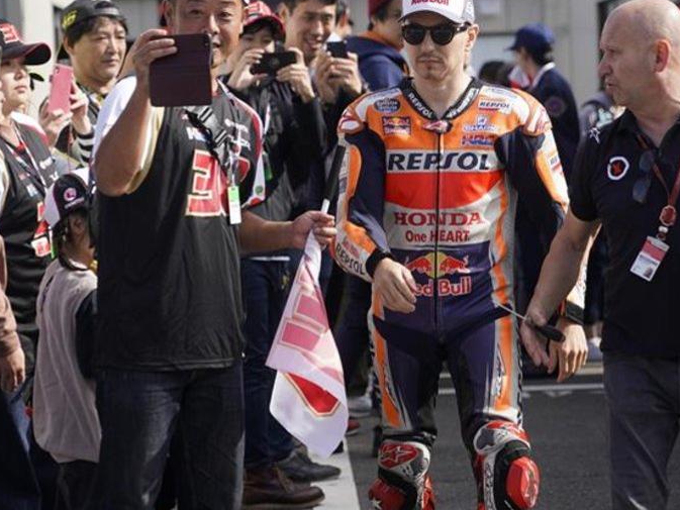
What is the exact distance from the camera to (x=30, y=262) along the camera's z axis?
5.84 m

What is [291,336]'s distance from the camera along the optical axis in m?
5.13

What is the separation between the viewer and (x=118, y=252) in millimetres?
4674

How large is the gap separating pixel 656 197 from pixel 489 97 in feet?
2.59

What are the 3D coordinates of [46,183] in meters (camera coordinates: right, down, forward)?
(-1.03, -0.25, 5.84)

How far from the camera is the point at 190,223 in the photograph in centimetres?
469

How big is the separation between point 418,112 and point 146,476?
63.0 inches

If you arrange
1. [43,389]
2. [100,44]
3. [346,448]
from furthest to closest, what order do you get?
[346,448]
[100,44]
[43,389]

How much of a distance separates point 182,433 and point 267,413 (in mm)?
2514

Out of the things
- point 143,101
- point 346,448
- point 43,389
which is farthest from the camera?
point 346,448

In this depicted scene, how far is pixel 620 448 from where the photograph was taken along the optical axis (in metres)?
5.10

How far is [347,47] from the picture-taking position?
8.32 meters

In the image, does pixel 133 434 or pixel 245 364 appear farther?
pixel 245 364

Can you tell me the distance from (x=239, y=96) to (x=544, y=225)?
6.92ft

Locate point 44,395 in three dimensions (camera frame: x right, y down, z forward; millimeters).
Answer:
(-922, 439, 5202)

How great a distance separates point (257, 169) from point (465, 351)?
93cm

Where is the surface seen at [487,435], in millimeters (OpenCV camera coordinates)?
(479, 587, 5360)

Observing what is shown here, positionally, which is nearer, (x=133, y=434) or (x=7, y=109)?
(x=133, y=434)

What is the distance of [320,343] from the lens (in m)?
5.15

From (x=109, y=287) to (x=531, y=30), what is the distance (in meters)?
7.58

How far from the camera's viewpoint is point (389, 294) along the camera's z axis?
524 cm

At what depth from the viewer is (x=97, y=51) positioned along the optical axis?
22.3 feet

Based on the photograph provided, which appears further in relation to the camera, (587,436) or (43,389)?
(587,436)
